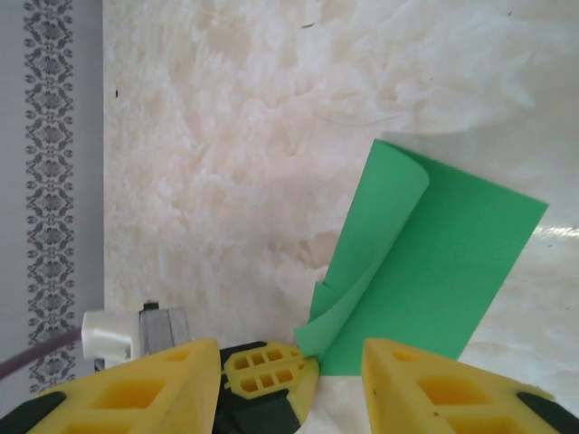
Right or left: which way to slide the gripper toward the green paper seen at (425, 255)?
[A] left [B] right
B
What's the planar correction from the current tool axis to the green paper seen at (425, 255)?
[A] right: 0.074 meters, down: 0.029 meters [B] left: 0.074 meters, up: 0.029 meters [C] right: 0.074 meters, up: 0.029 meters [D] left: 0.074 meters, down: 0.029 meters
A
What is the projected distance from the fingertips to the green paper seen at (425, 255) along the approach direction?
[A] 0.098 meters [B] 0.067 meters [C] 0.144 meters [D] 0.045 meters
A
